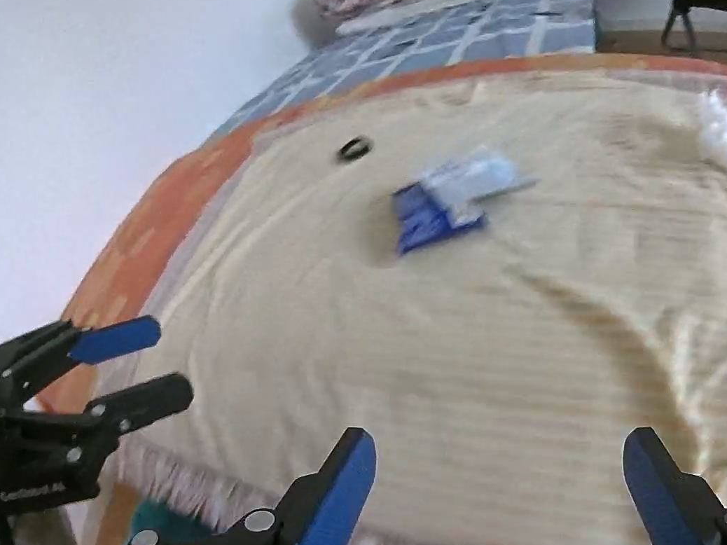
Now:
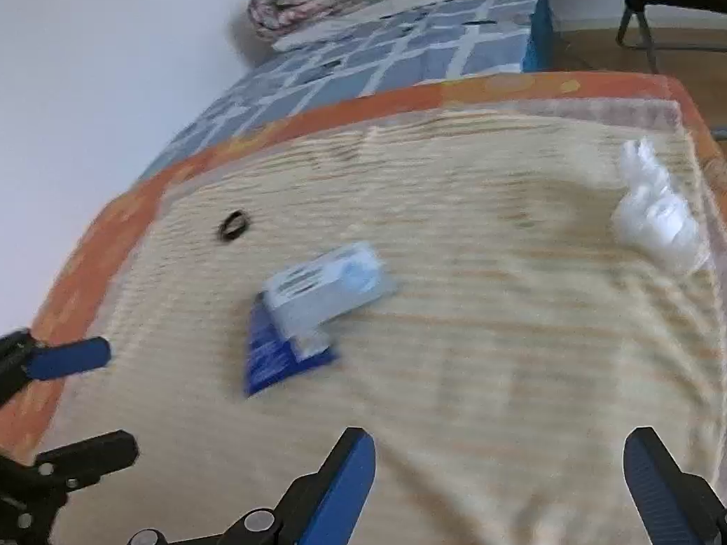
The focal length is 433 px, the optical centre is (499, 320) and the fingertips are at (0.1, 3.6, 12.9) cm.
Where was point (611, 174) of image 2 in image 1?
[687, 120]
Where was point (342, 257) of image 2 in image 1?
[482, 159]
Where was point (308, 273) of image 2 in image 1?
[455, 166]
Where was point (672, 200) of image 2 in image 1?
out of view
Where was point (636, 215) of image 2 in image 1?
[713, 138]
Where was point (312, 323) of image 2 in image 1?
[466, 198]
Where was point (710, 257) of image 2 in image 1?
out of view
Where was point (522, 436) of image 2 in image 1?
[650, 273]
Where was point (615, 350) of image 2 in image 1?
[709, 223]
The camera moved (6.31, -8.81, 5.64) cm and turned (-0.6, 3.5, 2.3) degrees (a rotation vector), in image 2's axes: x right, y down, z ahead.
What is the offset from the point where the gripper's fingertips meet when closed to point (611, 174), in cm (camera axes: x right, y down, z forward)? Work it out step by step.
Match in image 1: (687, 120)
Lens distortion: too large to triangulate
Depth ≈ 29.1 cm
Right of the camera ≈ 8.0 cm
Down from the camera ≈ -10.6 cm
Offset = (right, down, depth) - fingertips = (8.0, -10.6, 29.1) - (0.1, 3.6, 12.9) = (7.9, -14.2, 16.2) cm
Would closing now pinch that exact spot? no
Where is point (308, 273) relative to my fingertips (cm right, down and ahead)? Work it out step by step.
Match in image 1: (455, 166)
Lens distortion: too large to triangulate
Depth ≈ 25.2 cm
Right of the camera ≈ -12.0 cm
Down from the camera ≈ -3.0 cm
Offset = (right, down, depth) - fingertips = (-12.0, -3.0, 25.2) - (0.1, 3.6, 12.9) = (-12.1, -6.6, 12.3) cm
Would closing now pinch that exact spot? no
